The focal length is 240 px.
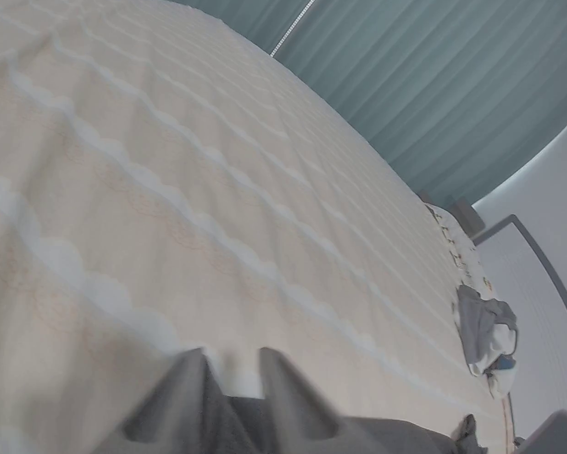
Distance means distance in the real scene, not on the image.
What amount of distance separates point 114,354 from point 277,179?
218mm

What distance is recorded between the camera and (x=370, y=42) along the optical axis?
1130 millimetres

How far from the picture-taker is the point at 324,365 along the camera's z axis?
15.7 cm

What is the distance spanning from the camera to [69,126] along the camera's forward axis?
111 millimetres

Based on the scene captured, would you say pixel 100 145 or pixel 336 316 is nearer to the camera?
pixel 100 145

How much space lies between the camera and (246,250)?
6.52 inches

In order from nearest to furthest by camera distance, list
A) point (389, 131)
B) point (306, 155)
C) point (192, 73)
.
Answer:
point (192, 73) → point (306, 155) → point (389, 131)

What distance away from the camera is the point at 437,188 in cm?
164.6

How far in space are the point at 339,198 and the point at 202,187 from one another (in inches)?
8.99

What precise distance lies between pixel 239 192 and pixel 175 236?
0.080m

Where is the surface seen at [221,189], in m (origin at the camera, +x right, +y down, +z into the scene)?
(-0.049, -0.030, 0.184)

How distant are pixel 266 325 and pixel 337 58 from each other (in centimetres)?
150.6

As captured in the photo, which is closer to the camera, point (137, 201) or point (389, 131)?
point (137, 201)

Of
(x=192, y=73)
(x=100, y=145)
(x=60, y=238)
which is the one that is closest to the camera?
(x=60, y=238)

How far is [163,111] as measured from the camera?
0.191 meters

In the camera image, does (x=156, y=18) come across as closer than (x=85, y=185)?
No

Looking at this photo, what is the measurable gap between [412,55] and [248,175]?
4.967 feet

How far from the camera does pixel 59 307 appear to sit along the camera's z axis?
0.223 feet

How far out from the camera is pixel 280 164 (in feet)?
0.923

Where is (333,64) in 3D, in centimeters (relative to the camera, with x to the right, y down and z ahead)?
(32.1, -92.0, 122.8)

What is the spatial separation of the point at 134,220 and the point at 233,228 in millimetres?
71

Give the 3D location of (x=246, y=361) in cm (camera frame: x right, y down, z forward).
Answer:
(-1.8, 7.4, 11.9)

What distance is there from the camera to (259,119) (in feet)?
1.080
